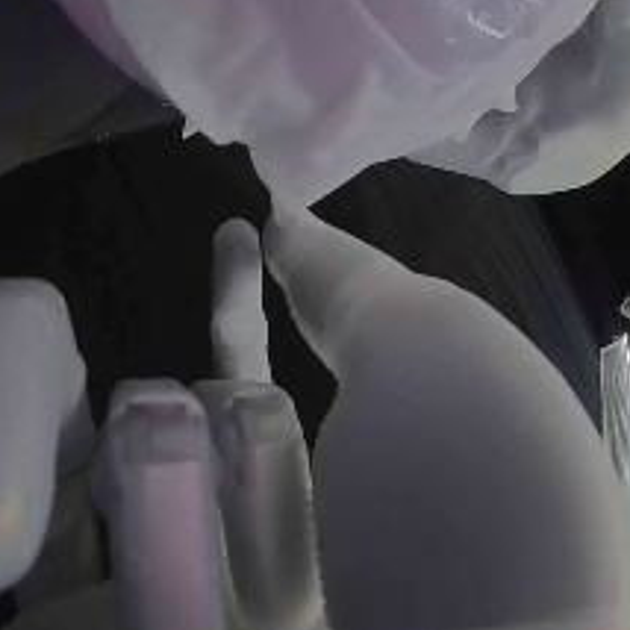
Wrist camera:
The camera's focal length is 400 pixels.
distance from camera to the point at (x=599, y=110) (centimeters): 16.8
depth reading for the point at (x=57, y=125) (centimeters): 17.5
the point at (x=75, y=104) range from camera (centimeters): 17.2
